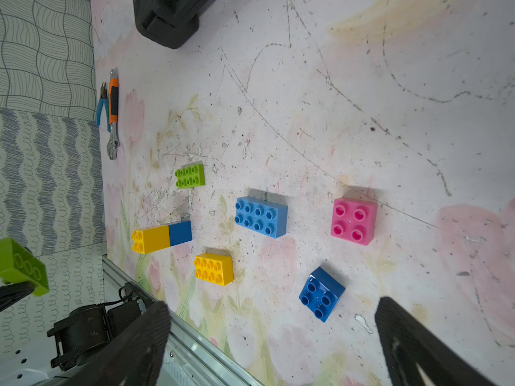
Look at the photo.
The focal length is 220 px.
From the camera's view, to reach the pink brick seen at <353, 221>, which way must the yellow block seen at <213, 266> travel horizontally?
Answer:
right
Seen from the camera, does the yellow block seen at <213, 266> appear closer or farther than the pink brick seen at <353, 221>?
Answer:
farther
